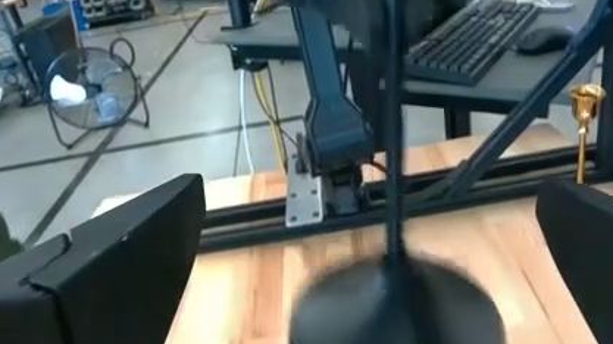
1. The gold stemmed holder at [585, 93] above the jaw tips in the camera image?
Yes.
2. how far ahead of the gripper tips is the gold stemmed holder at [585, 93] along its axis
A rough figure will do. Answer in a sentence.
The axial distance from the jaws to the gold stemmed holder at [585, 93] is 14 in.
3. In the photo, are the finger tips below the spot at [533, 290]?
No.
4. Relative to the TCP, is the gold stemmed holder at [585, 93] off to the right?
yes
